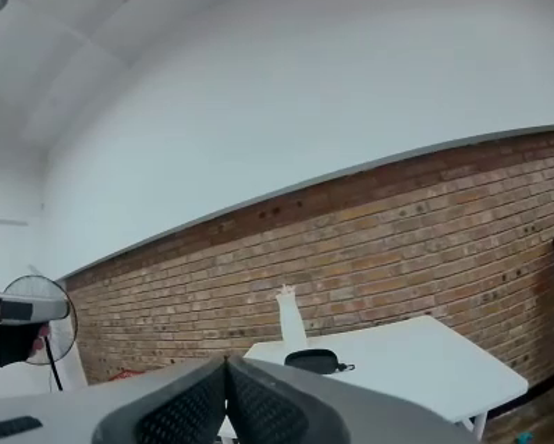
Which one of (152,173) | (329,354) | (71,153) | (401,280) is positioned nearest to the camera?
(329,354)

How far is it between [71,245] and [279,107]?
77.40 inches

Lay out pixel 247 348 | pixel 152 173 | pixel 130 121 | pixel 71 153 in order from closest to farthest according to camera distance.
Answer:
pixel 247 348 → pixel 152 173 → pixel 130 121 → pixel 71 153

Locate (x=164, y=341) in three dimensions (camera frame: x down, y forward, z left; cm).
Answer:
(78.7, 110.7, 71.6)

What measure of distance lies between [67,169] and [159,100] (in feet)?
4.37

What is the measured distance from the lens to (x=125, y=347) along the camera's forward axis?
1179 mm

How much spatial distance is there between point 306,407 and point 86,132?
7.960ft

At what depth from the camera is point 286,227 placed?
105.5 centimetres

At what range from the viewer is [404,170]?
97.1 cm

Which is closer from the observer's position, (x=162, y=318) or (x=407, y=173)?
(x=407, y=173)

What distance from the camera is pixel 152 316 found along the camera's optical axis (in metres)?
1.16

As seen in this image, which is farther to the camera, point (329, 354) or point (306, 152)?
point (306, 152)

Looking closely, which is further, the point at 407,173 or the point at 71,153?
the point at 71,153

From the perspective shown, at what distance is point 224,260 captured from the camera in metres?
1.10

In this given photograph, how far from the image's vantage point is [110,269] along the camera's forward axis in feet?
4.30

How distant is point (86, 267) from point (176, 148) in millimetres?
1293

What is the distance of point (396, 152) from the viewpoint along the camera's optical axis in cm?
85.8

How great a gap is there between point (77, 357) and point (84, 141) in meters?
2.29

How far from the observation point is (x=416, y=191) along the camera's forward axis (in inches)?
37.17

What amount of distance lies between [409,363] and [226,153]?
111.2 cm

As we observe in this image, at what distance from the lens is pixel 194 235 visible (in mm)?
1168

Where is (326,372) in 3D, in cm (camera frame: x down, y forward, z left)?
(43.0, 53.1, -16.4)

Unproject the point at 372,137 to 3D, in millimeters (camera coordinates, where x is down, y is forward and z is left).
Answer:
(-365, 887, -414)
